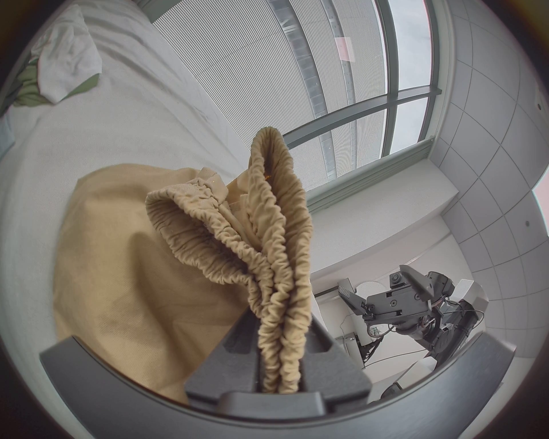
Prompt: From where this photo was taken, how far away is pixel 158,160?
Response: ~21.2 cm

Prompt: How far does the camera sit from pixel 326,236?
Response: ~184.7 cm

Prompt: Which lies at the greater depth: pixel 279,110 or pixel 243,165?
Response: pixel 279,110

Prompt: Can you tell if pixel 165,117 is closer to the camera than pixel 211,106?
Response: yes

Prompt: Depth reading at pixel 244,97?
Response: ~87.4 cm

